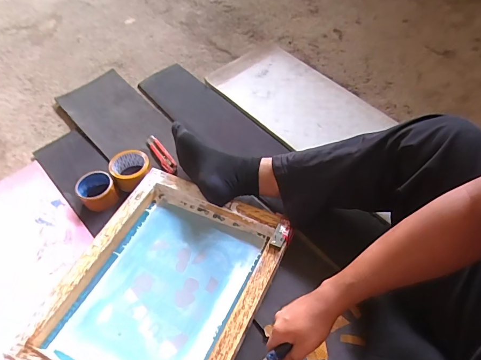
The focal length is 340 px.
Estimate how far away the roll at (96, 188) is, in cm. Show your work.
Edges: (86, 173), (108, 208)
Actual span ≈ 9.9 cm
Span in pixels = sqrt((108 - 86)^2 + (208 - 173)^2) = 41 px
Distance = focal length * actual span / span in pixels = 340 * 9.9 / 41 = 82.1 cm
